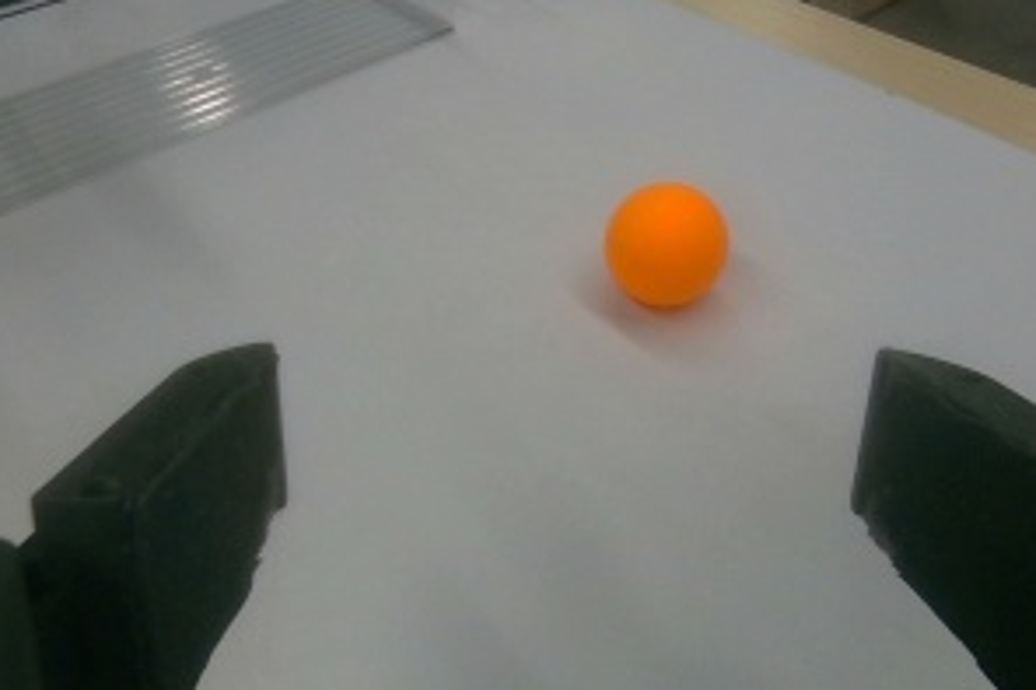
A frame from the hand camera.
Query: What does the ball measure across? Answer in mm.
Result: 40 mm.
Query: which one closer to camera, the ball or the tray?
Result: The ball.
